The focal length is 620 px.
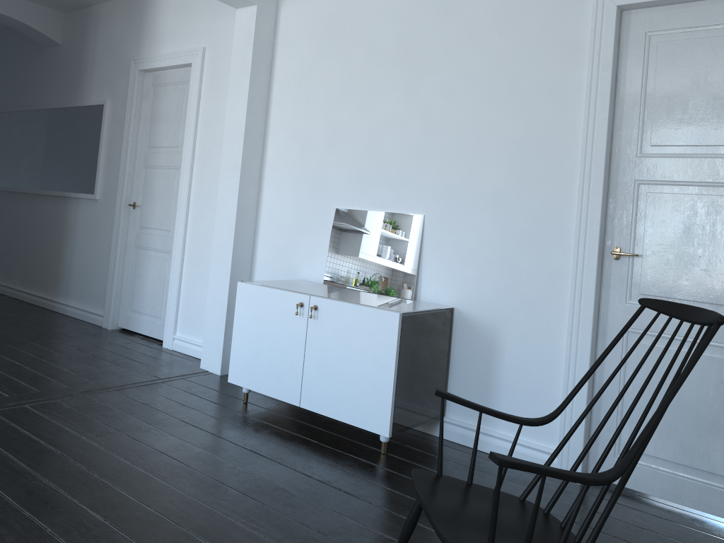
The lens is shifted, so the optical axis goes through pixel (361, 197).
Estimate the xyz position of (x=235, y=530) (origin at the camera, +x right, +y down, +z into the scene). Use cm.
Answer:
(-46, 122, 227)

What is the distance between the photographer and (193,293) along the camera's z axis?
494 centimetres

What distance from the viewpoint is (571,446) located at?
3.05 meters

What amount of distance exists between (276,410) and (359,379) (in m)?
0.79

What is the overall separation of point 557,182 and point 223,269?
242cm

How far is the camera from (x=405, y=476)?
291cm

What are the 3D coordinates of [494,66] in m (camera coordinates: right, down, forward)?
(0.75, -0.73, 3.51)

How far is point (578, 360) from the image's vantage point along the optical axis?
10.0 ft

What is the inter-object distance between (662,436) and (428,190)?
5.67 ft

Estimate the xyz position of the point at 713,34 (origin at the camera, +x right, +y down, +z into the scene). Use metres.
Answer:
(1.64, -0.76, 2.90)

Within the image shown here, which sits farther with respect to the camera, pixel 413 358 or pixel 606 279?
pixel 413 358

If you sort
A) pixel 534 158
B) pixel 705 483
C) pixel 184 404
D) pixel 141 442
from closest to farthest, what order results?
pixel 705 483, pixel 141 442, pixel 534 158, pixel 184 404

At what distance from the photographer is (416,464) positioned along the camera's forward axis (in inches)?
120

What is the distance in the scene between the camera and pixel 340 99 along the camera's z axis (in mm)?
4180

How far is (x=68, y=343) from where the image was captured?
16.1ft

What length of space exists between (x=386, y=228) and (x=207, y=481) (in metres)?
1.76

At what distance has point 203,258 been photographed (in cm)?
490

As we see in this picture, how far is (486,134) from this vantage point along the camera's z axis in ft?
11.5

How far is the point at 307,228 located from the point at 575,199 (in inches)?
72.2

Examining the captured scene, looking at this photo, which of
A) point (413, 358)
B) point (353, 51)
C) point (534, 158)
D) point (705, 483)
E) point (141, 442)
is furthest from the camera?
point (413, 358)

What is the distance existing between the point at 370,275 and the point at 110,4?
4119 mm

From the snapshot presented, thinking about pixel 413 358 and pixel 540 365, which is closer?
pixel 540 365
